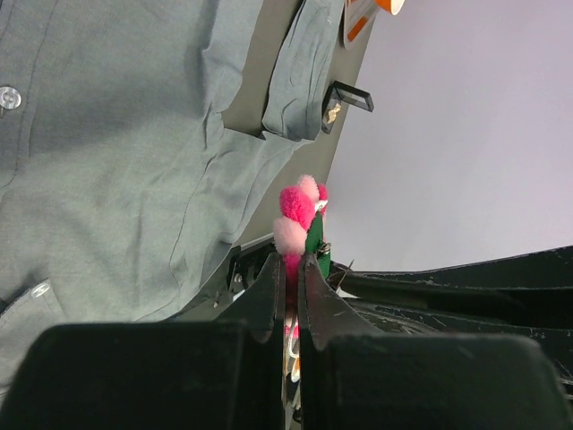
The point at [275, 372] from the point at [427, 38], distance, in cm? About 80.1 centimetres.
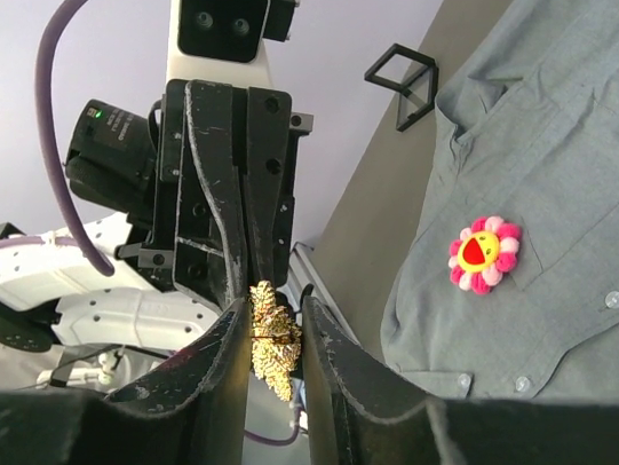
The point at [357, 38] from the point at [377, 9], distance, in cm? About 5.1 centimetres.
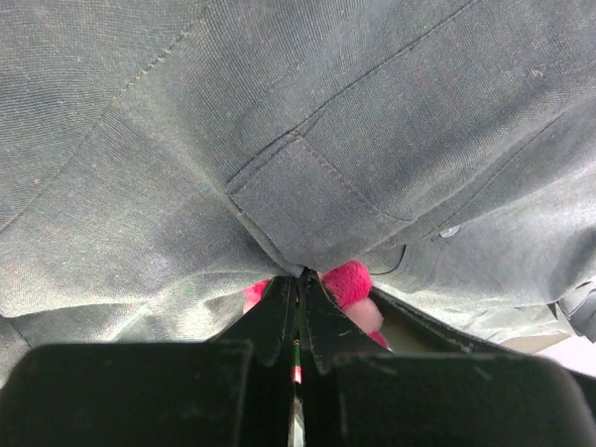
The point at [233, 249] from the point at [275, 218], distance, in cm? About 2.3 centimetres.
